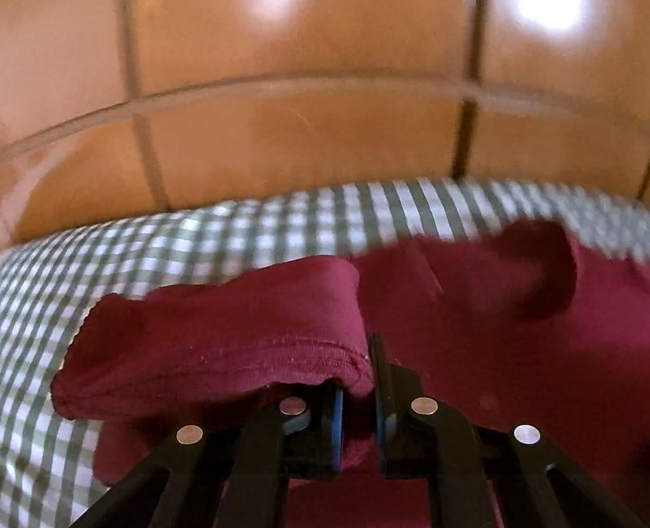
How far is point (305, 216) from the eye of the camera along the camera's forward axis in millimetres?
332

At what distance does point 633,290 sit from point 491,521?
0.295m

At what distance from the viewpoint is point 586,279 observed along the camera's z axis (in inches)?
8.01

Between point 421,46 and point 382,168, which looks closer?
point 421,46

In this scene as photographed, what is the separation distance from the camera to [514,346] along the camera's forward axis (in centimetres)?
18.8

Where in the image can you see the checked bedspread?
[14,385]

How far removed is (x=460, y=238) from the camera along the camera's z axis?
28.5cm

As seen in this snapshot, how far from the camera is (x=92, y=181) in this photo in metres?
0.365

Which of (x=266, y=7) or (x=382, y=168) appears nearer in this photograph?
(x=266, y=7)

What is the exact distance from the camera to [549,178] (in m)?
0.365

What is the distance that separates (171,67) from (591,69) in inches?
19.51

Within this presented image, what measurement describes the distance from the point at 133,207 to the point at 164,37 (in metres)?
0.225

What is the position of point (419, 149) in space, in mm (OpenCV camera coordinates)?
(107, -131, 354)

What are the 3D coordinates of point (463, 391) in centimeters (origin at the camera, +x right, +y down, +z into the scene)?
(8.1, 7.7, 17.5)

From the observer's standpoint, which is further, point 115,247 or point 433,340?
point 115,247

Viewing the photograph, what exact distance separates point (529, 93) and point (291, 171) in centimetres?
29.9

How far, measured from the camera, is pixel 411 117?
1.084ft

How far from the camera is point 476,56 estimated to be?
0.278m
